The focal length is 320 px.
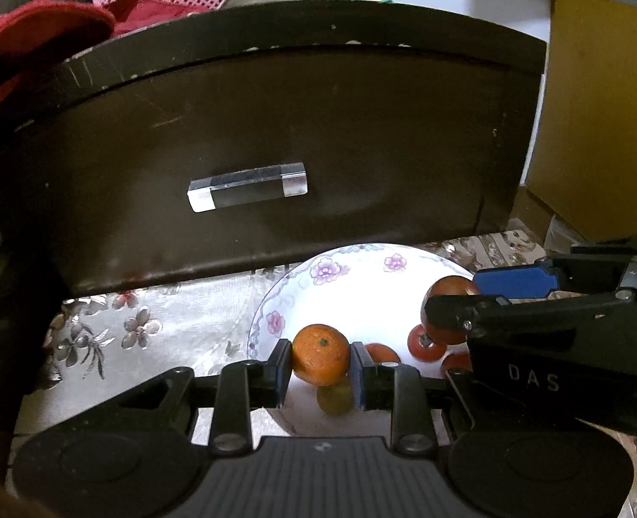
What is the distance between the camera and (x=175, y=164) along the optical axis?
219 mm

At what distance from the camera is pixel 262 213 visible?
262 mm

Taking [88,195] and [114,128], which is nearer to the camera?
[114,128]

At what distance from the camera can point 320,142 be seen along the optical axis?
0.23 metres

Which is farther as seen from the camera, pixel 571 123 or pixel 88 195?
pixel 571 123

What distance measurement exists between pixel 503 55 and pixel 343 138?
6.38 inches

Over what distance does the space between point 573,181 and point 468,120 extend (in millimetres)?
612

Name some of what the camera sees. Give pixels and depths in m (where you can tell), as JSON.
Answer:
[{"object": "yellowish fruit", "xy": [334, 397], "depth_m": 0.178}, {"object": "clear handle", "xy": [247, 187]}, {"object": "small orange", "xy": [319, 347], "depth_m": 0.138}, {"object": "cardboard box", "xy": [596, 127]}]

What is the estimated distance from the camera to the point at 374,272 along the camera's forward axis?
0.27m

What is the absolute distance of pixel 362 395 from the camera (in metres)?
0.10

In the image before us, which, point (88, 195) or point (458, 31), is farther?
point (88, 195)

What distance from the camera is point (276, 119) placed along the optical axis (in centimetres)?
21.4

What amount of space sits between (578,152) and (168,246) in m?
0.85

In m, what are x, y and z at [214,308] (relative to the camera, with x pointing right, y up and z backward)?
(-0.091, -0.043, -0.264)

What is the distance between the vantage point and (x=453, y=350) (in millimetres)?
191

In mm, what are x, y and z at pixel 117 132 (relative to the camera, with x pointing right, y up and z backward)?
(-151, 97, -190)

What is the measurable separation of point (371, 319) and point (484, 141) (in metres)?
0.19

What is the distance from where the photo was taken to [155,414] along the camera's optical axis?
0.06 m
